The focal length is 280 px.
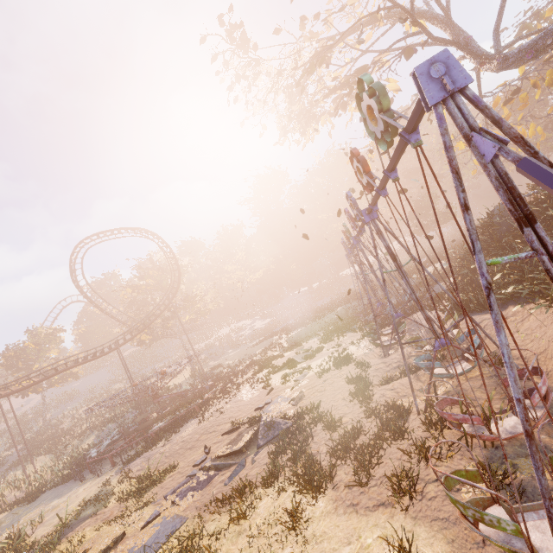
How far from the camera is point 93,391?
2125 inches

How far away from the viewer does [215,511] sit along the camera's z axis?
8.56m

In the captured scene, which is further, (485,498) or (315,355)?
(315,355)

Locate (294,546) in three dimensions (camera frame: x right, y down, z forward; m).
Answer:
(0.38, 5.84, 5.98)

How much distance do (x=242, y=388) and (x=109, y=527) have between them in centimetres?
1173

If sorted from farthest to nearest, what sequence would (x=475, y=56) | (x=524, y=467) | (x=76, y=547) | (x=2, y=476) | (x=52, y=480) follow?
(x=2, y=476)
(x=52, y=480)
(x=475, y=56)
(x=76, y=547)
(x=524, y=467)

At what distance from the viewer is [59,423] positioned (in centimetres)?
4375

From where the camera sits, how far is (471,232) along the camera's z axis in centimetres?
264

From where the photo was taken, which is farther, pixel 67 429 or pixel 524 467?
pixel 67 429

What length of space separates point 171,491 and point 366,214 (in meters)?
12.8

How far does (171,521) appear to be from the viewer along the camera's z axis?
30.0 ft

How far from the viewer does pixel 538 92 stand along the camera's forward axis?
21.2m

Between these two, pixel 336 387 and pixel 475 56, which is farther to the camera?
pixel 475 56

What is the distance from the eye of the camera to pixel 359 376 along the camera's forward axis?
12.6 meters

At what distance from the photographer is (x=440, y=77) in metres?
2.67

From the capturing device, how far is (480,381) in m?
8.69

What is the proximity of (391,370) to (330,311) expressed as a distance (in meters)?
23.6

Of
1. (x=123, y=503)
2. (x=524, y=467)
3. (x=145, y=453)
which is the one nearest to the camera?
(x=524, y=467)

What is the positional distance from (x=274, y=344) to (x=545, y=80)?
31.1 m

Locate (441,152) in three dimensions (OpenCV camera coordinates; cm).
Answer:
(3097, -2333, 5203)

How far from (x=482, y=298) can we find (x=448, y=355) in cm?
424

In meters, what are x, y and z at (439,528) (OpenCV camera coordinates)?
(2.87, 4.44, 4.87)

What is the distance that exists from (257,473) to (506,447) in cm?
727
